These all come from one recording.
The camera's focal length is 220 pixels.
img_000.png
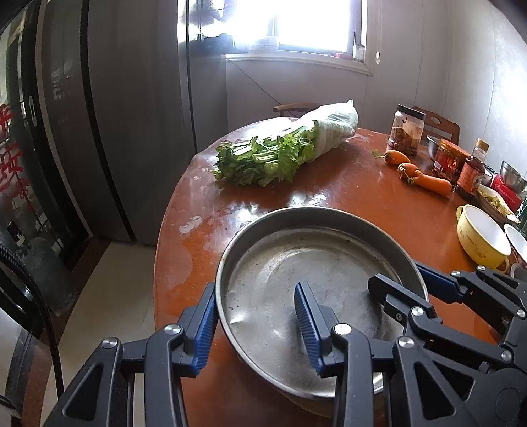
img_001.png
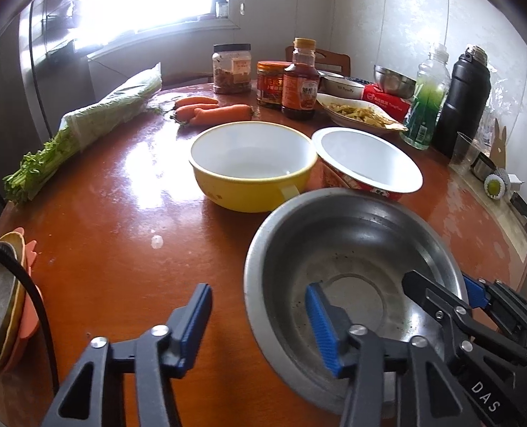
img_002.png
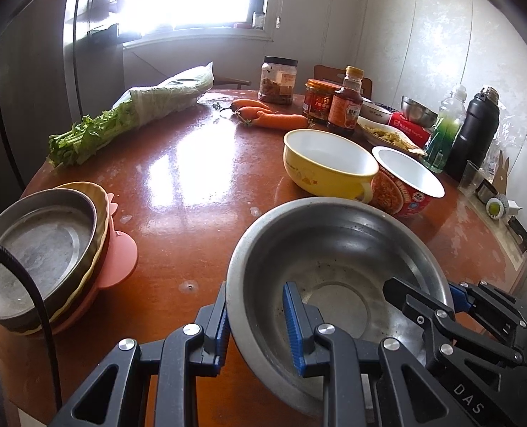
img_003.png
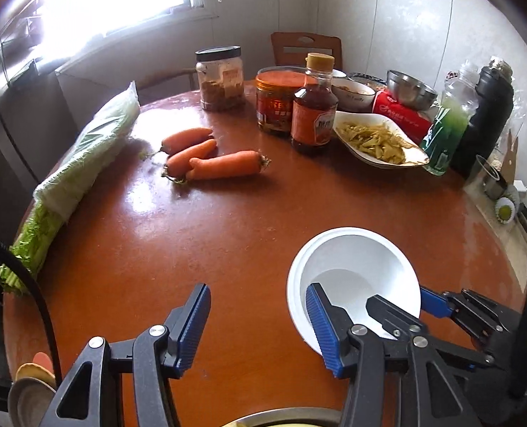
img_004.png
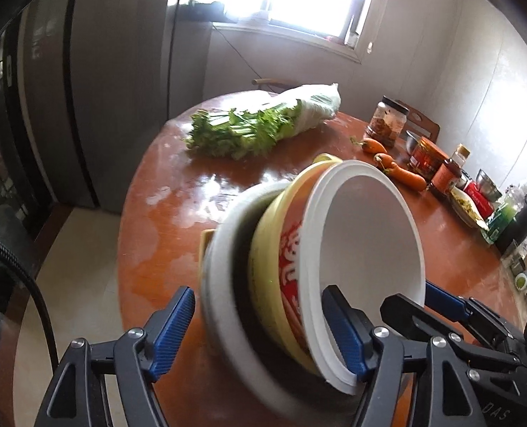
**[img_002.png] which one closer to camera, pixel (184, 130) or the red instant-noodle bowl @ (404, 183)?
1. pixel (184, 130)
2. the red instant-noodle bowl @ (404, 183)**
2.

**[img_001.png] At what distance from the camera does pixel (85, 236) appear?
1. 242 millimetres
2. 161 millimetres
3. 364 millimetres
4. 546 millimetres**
2.

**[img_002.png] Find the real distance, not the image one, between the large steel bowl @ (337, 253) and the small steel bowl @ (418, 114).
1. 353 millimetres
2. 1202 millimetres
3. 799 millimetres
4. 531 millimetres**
4.

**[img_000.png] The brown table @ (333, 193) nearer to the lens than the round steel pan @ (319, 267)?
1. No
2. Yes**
1.

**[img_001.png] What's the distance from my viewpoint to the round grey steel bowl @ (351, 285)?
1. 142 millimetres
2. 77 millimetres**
1.

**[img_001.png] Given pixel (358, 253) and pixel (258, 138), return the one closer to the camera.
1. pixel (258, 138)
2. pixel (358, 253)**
2.

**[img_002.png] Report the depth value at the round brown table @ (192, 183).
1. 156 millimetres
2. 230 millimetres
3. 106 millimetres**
2.

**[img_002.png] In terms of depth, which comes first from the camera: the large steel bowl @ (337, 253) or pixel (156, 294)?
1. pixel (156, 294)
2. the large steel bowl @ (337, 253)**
1.

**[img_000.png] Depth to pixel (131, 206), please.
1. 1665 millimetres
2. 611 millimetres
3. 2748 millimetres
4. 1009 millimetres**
4.

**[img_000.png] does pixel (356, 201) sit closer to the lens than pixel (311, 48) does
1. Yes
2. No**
1.

